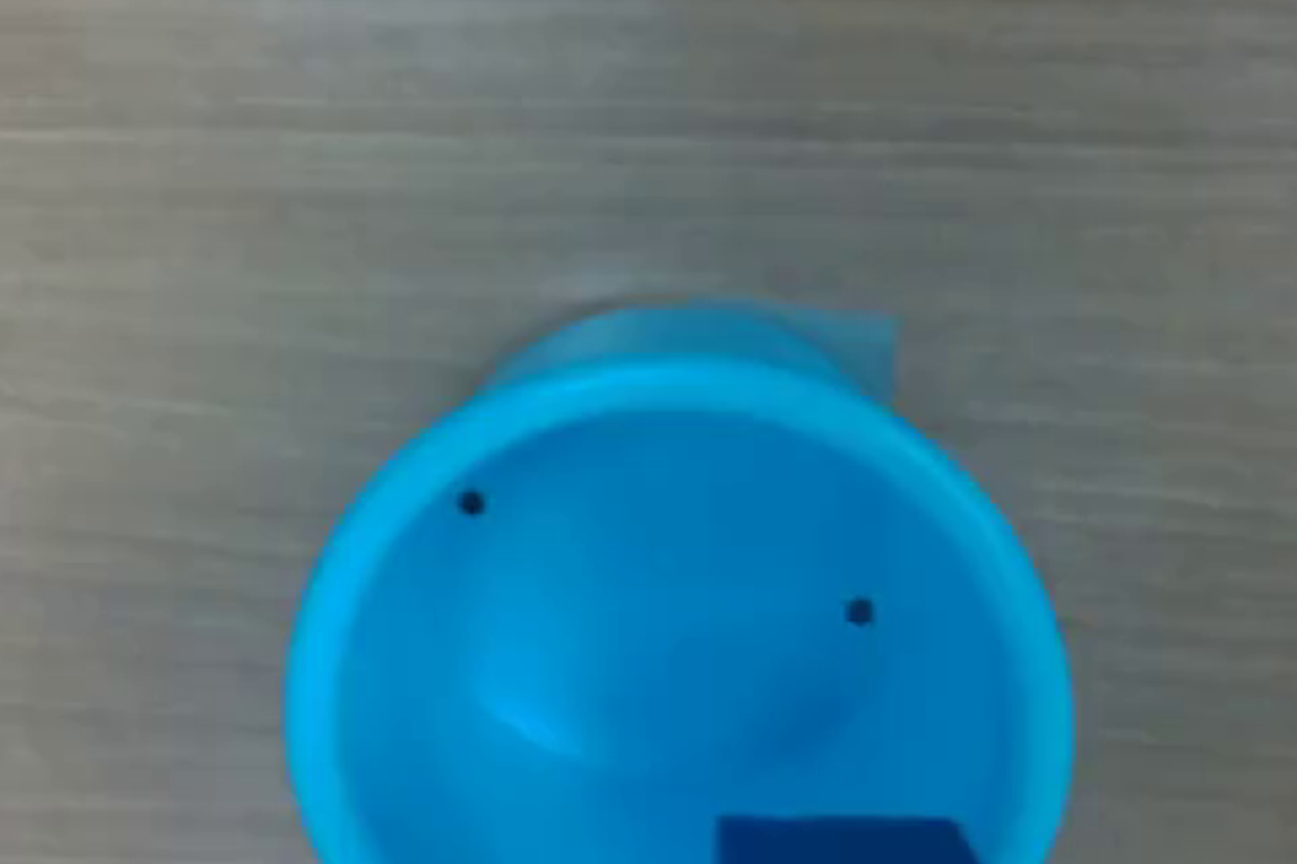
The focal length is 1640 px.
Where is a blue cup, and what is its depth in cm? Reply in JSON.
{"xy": [665, 588], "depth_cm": 27.5}
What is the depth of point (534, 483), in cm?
27.2
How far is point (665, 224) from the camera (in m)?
0.264
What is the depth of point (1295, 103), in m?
0.253
